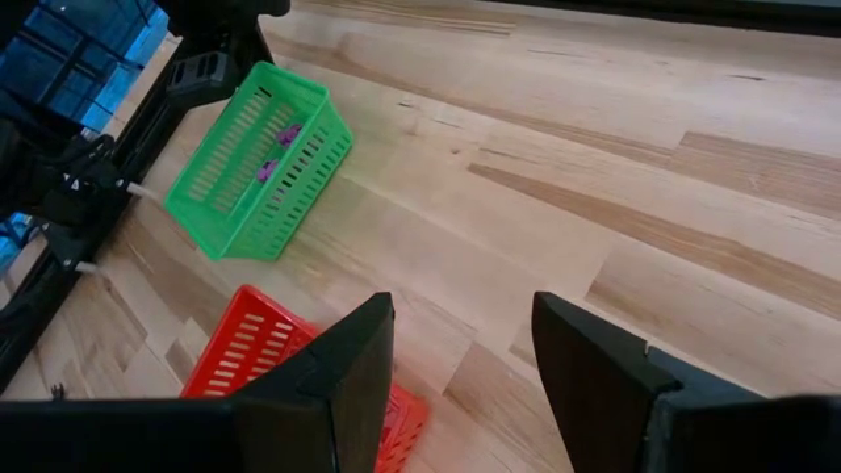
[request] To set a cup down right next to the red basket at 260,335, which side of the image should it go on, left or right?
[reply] left
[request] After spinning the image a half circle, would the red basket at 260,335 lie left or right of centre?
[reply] right
